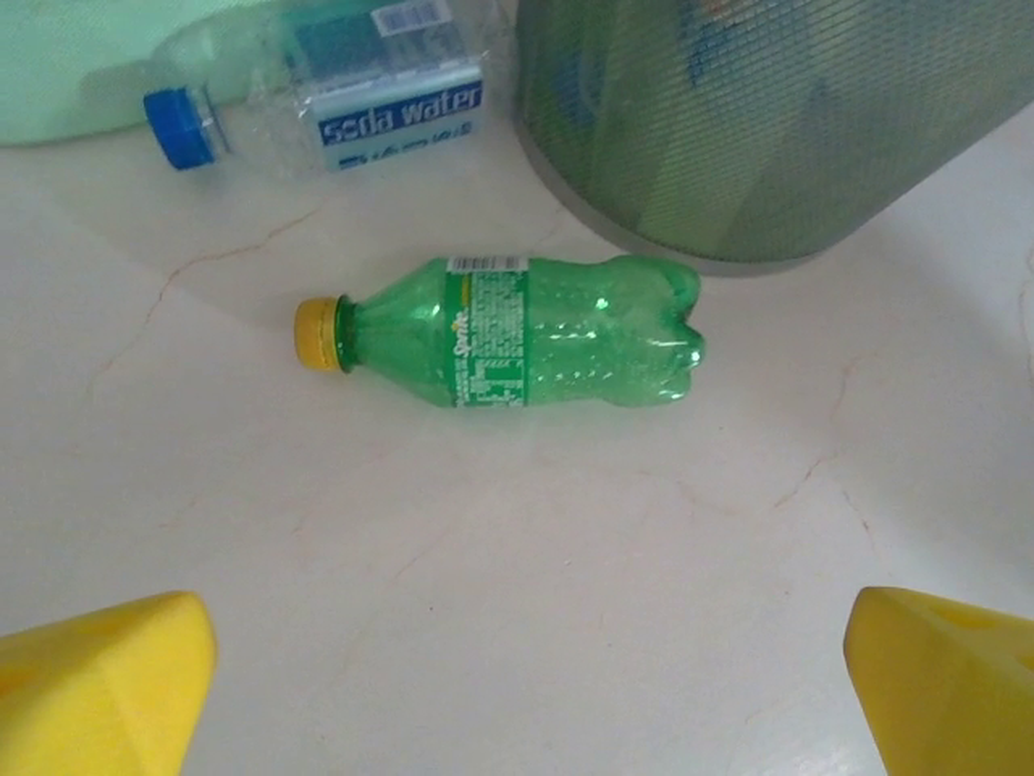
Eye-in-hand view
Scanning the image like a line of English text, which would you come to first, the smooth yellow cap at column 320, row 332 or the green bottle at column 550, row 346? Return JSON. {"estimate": "the smooth yellow cap"}
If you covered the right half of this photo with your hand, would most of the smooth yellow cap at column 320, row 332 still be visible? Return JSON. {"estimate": "yes"}
